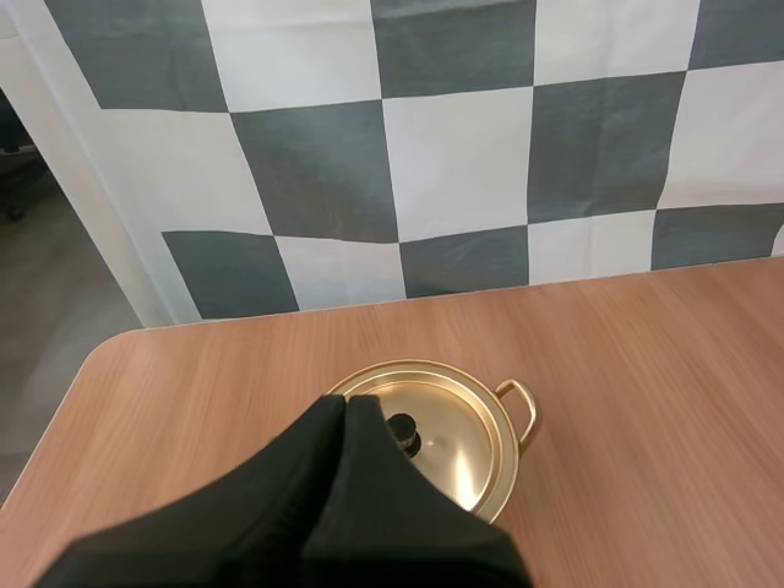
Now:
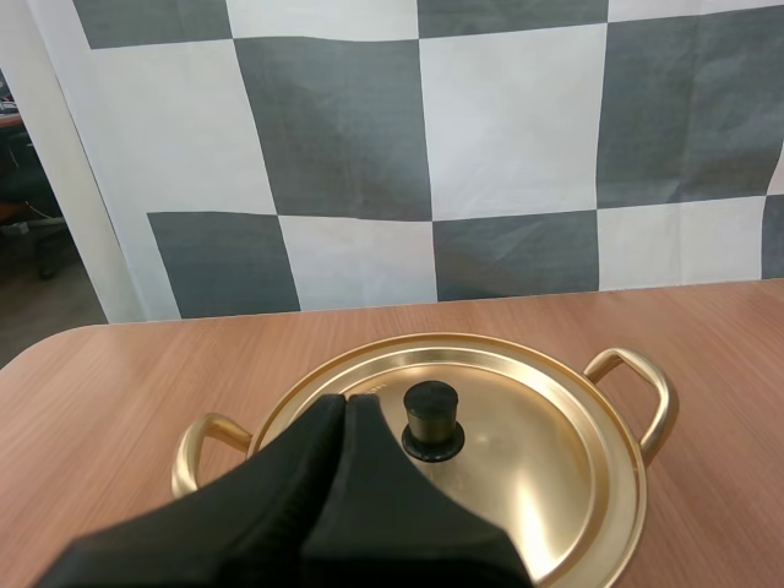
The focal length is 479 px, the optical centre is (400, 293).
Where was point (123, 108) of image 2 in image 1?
[135, 155]
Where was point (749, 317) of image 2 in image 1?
[632, 309]
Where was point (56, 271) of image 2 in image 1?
[25, 210]
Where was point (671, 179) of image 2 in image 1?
[585, 200]
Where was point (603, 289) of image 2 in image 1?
[531, 284]
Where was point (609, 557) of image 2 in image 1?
[493, 508]
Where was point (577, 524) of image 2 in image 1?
[480, 490]
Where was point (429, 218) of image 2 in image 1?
[396, 240]
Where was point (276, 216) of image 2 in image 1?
[272, 236]
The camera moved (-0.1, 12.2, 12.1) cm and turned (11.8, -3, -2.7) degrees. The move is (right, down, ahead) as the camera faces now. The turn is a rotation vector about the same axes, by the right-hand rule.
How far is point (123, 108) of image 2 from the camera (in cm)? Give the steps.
Match in image 1: (135, 155)
Lens distortion: small
Without the rotation = (135, 155) rotated by (-11.8, 3, 2.7) degrees = (180, 249)
Disparity in y = 249 − 108 = 141 px
Pixels from centre = 249 − 293 = -44 px
Depth = (focal length × move down − pixels from centre × move ahead) / disparity = (479 × 12.2 − (-44) × 12.1) / 141 = (5843.8 − (-532.4)) / 141 = 6376.2 / 141 = 45.2 cm
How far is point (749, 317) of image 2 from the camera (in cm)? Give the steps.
Match in image 1: (632, 309)
Lens distortion: small
Without the rotation = (632, 309) rotated by (-11.8, 3, 2.7) degrees = (668, 424)
Disparity in y = 424 − 317 = 107 px
Pixels from centre = 424 − 293 = 131 px
Depth = (focal length × move down − pixels from centre × move ahead) / disparity = (479 × 12.2 − 131 × 12.1) / 107 = (5843.8 − 1585.1) / 107 = 4258.7 / 107 = 39.8 cm
